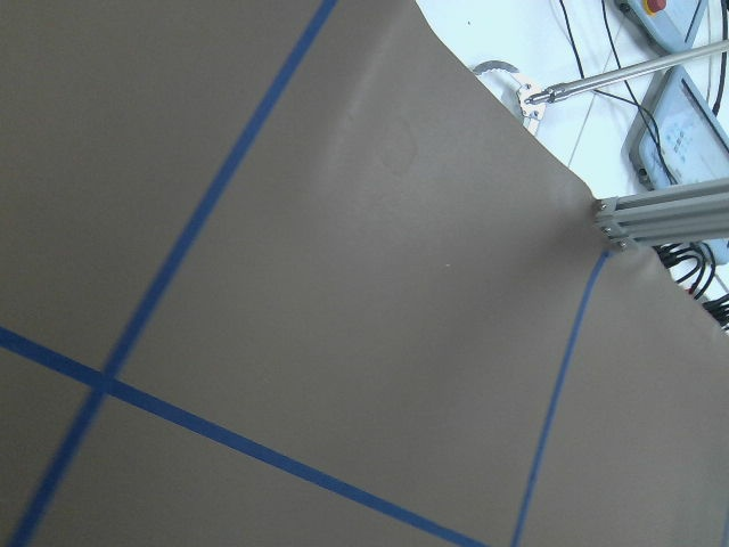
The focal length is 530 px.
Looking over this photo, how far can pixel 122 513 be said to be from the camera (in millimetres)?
305

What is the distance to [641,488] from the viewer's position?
46.5 centimetres

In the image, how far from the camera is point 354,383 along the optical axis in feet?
1.33

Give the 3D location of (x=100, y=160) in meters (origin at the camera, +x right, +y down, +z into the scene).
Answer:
(-0.168, -0.074, 0.337)

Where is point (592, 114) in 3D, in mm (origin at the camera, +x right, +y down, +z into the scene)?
(292, -206, 674)

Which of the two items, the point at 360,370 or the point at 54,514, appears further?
the point at 360,370

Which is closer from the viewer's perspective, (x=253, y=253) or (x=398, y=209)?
(x=253, y=253)

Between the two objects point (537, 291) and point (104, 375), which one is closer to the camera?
point (104, 375)

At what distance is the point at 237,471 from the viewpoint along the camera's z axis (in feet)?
1.19

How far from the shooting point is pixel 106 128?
339mm

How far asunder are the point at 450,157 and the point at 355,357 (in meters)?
0.20

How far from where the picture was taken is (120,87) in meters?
0.34

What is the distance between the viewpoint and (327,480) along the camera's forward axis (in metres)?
0.38

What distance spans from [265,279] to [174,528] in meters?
0.17

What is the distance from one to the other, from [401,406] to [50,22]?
360 millimetres

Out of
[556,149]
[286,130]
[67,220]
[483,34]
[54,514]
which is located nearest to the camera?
[54,514]

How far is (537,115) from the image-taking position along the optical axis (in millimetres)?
595

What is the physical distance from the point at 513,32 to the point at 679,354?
0.40m

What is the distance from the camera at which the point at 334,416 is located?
0.40 meters

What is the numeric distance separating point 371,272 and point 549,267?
0.18 m

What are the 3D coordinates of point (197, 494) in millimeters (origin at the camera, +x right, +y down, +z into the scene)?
(-105, 138, 334)

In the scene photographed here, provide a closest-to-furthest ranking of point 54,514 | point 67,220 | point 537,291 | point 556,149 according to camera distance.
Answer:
point 54,514, point 67,220, point 537,291, point 556,149

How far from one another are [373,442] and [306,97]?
0.27 m
